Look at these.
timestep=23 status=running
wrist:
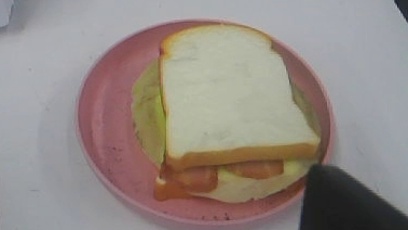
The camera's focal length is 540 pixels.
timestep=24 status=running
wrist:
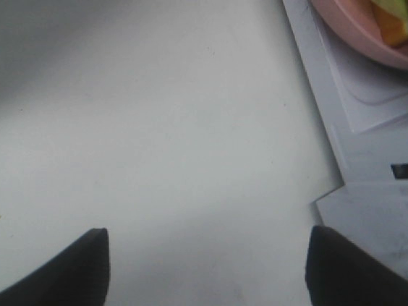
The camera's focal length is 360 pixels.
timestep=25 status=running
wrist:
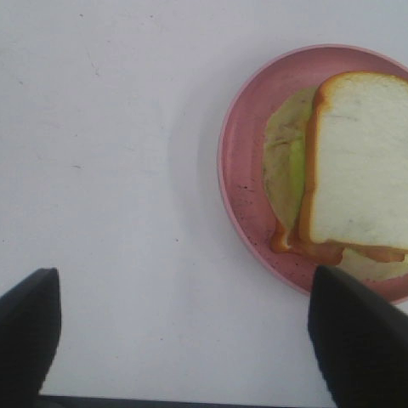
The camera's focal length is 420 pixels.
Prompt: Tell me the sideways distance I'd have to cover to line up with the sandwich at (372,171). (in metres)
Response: Close to 0.138 metres right.

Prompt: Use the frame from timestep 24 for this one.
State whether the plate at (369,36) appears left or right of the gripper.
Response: The plate at (369,36)? right.

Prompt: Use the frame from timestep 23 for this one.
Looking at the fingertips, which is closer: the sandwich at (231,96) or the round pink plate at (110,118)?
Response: The nearer one: the sandwich.

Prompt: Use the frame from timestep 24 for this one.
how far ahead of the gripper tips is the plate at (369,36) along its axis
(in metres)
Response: About 0.161 metres, forward only.

